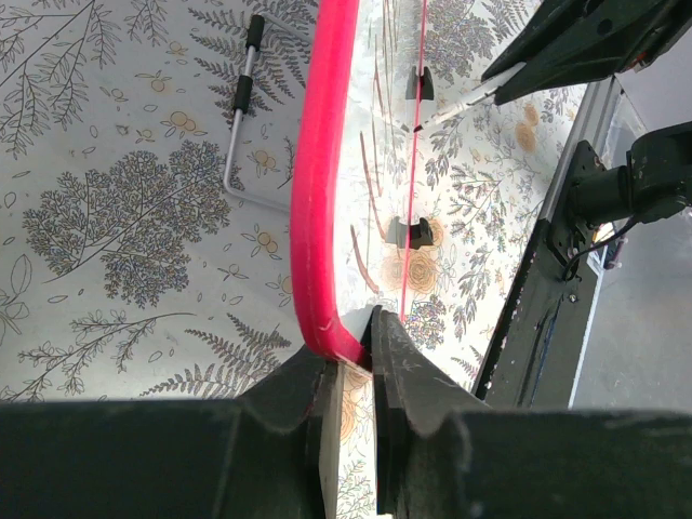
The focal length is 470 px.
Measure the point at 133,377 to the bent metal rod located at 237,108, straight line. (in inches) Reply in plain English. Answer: The Euclidean distance from the point at 133,377 to the bent metal rod located at 237,108 measures 7.5 in.
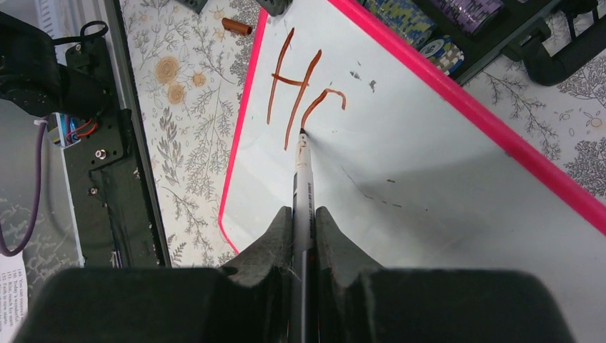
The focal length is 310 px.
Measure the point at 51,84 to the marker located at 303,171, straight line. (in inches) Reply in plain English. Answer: The Euclidean distance from the point at 51,84 to the marker located at 303,171 measures 14.3 in.
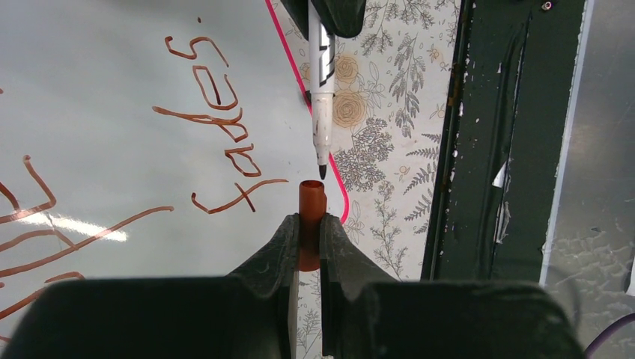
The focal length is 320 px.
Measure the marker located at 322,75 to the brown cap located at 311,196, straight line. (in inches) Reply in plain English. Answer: The Euclidean distance from the marker located at 322,75 to the brown cap located at 311,196 measures 1.9 in.
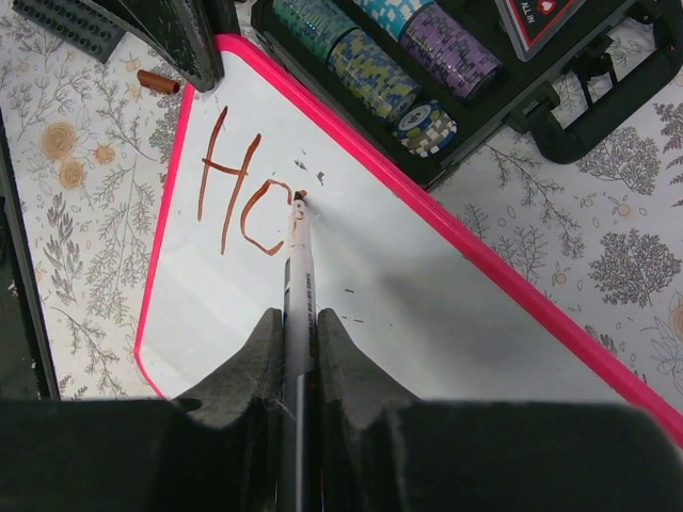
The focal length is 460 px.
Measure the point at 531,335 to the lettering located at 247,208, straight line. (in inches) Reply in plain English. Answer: The Euclidean distance from the point at 531,335 to the lettering located at 247,208 measures 4.9 in.
